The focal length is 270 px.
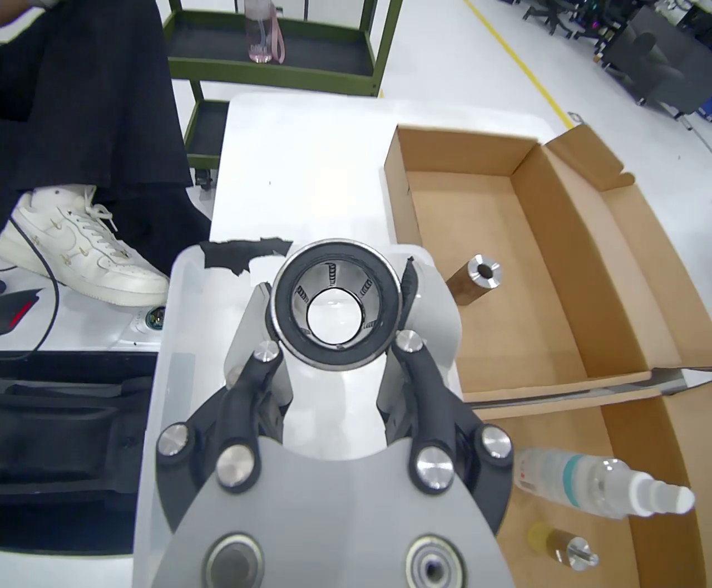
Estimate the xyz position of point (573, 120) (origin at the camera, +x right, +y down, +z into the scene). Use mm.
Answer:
(1568, -1100, 1713)

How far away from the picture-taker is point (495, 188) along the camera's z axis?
1.291 feet

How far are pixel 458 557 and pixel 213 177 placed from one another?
1241 mm

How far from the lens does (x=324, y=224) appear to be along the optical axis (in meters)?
0.337

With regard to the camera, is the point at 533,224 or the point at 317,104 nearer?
the point at 533,224

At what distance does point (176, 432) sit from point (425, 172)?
412 millimetres

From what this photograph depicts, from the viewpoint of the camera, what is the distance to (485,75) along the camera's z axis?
1.810 metres

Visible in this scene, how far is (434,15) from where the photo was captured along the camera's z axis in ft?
7.201

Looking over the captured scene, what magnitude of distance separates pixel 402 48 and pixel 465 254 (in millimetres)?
2207

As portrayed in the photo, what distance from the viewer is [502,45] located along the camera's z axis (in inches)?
83.41

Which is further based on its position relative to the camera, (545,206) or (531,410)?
(545,206)

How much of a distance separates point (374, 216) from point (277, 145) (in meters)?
0.184

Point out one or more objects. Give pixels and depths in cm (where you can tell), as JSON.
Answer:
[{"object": "small metal cylinder", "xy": [474, 279], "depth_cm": 26.2}, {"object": "green cart", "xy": [289, 61]}, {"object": "small spray bottle", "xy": [597, 485], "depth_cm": 15.5}, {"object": "metal ring-shaped sleeve", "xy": [334, 303]}]

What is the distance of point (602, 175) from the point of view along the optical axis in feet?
1.320

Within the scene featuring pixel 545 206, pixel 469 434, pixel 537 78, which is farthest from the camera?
pixel 537 78

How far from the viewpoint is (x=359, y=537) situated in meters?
0.046

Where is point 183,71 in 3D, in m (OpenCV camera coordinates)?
(-0.444, -0.563, 0.685)

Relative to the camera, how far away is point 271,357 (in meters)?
0.085
